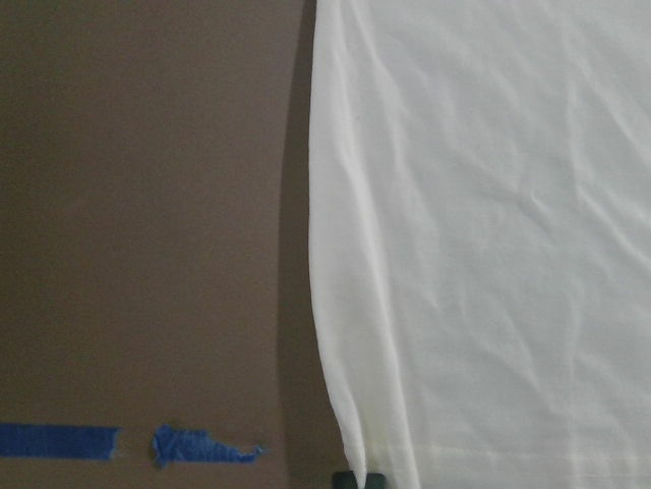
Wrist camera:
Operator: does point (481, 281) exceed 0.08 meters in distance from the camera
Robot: Yes
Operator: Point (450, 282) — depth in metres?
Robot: 0.191 meters
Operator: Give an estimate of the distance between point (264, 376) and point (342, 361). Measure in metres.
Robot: 0.029 meters
